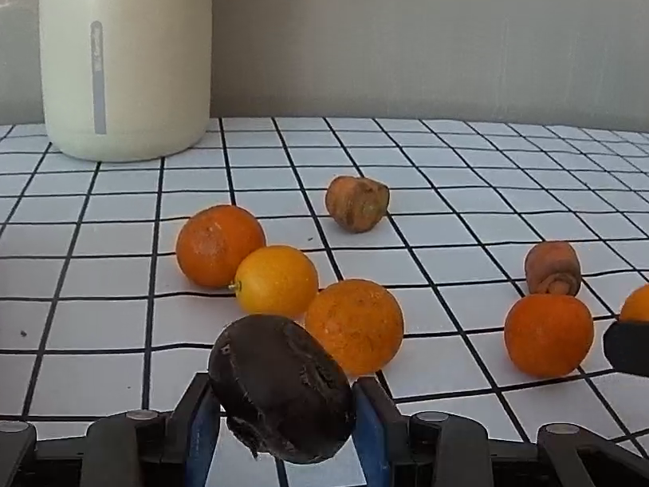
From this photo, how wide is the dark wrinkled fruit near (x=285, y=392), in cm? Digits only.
3.9

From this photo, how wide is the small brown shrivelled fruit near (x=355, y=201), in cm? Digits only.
3.8

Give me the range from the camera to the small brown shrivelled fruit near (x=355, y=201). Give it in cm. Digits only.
33.2

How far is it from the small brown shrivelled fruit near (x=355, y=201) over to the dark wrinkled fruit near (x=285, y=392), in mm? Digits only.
213

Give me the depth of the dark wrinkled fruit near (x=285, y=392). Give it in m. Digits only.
0.130

